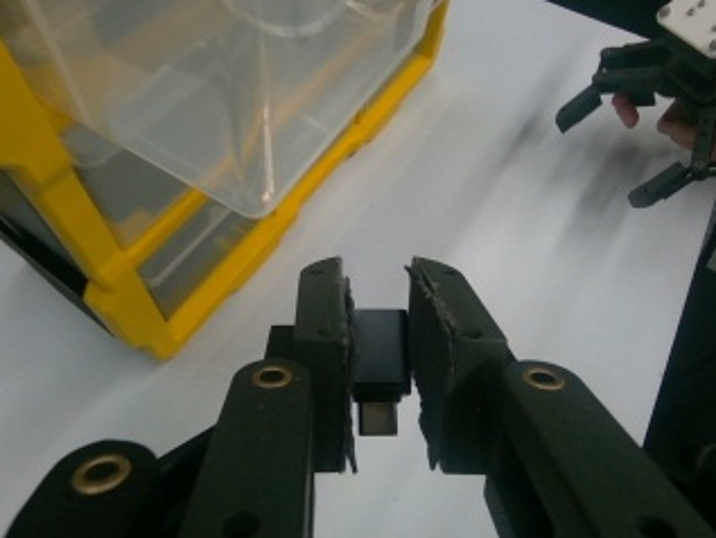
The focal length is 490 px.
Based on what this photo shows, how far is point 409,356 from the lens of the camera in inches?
3.60

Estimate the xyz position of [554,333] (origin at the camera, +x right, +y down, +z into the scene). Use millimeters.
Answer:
(151, 50, 385)

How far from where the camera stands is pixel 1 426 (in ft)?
1.003

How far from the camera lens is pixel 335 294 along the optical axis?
92 millimetres

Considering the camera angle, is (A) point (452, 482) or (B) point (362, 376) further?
(A) point (452, 482)

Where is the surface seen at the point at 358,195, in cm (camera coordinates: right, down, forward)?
(-0.1, -6.4, 43.1)

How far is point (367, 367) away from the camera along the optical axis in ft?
0.286

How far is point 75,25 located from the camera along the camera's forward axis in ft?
0.437

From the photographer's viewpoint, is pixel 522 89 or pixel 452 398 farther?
pixel 522 89

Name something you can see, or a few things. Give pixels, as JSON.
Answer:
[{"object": "clear drawer", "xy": [229, 100]}]

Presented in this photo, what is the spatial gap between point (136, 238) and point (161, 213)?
0.061 feet

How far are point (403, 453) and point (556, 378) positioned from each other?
276 mm

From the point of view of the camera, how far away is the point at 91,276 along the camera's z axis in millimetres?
228

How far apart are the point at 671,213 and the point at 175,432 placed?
1.505 feet

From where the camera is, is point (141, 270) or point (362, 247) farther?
point (362, 247)

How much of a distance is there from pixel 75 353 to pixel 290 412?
1.088ft

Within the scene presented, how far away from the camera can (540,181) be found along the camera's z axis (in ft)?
1.518

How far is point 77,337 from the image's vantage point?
13.32 inches
